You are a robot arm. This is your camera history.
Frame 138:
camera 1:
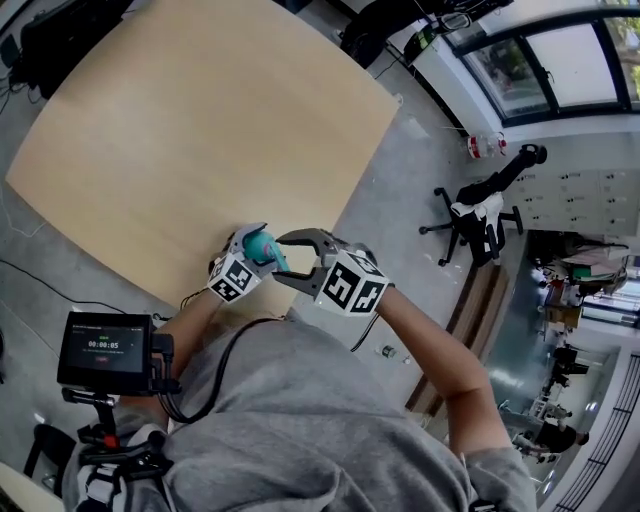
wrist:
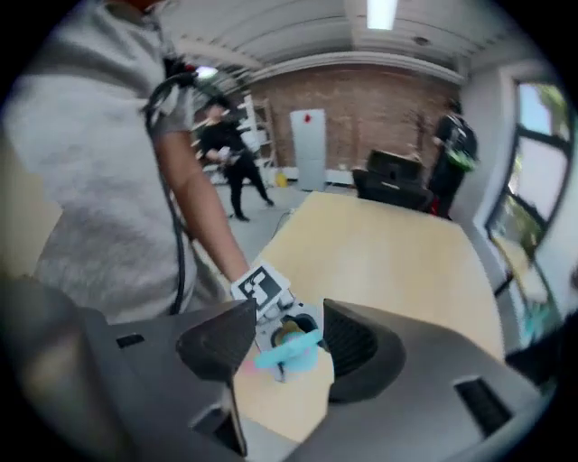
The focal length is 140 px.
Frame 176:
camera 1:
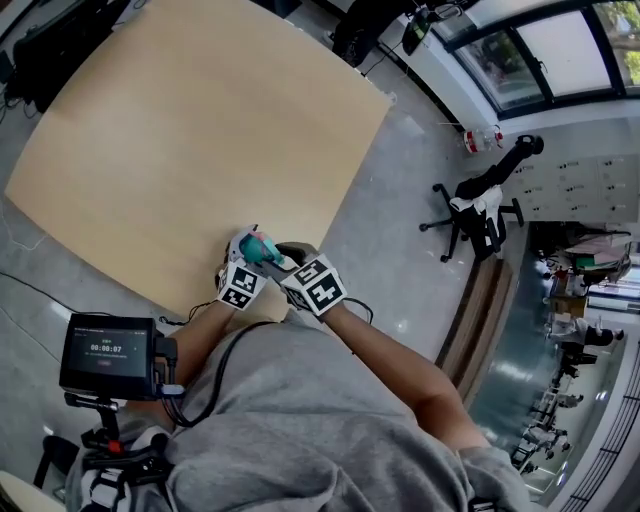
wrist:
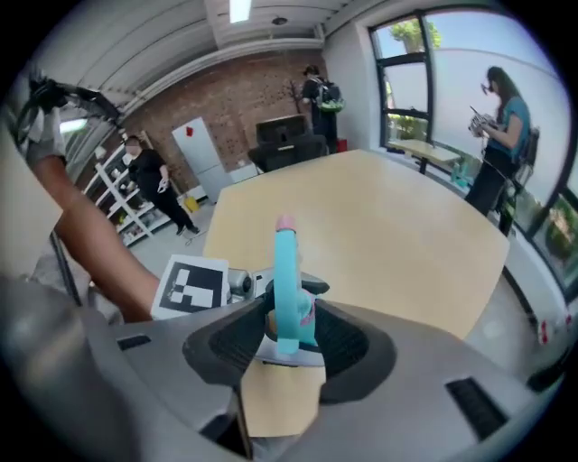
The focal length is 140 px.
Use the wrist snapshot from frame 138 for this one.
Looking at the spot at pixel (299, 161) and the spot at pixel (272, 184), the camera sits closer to the spot at pixel (299, 161).
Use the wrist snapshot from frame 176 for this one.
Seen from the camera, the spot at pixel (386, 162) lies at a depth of 23.9 in.
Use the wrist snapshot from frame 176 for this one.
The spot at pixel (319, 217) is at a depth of 16.5 in.
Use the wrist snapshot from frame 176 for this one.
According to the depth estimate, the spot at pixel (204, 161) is 75.4 in from the camera.
